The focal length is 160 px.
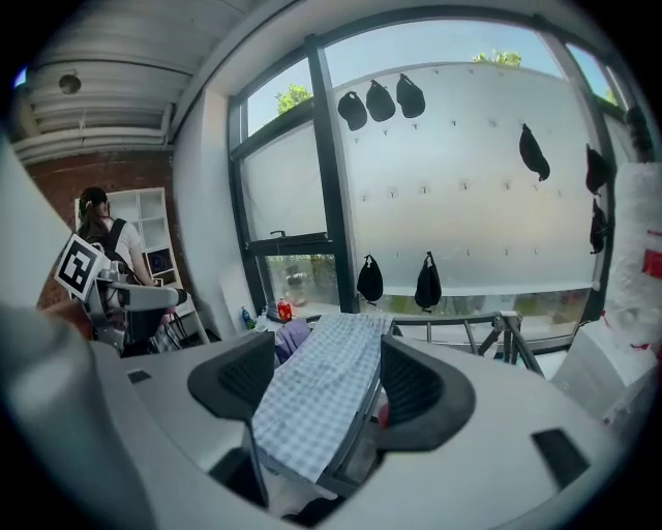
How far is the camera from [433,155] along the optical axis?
1.839ft

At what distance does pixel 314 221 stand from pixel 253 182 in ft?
2.146

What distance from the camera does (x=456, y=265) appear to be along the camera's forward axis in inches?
25.14

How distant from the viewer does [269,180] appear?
3.303 feet

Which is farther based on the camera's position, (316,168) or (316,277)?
(316,277)

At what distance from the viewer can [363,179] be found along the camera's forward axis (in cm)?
75.3

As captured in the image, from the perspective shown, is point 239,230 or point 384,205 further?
point 239,230

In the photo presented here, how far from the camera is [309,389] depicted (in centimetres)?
27.4

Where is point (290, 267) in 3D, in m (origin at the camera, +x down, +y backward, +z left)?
(0.046, -1.172, 0.286)

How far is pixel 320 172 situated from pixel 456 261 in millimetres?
826

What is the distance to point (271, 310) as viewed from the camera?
138.7cm

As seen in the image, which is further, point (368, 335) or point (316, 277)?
point (316, 277)

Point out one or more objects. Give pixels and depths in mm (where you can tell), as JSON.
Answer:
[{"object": "metal drying rack", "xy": [498, 330]}, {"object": "lilac garment", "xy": [294, 336], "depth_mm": 510}]

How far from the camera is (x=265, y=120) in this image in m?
0.925

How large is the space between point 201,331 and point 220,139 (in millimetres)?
1908

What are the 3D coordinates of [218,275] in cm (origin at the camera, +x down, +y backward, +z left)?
(11.5, -110.4, 87.1)

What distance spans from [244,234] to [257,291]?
1.746 ft

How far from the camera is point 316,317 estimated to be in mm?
607
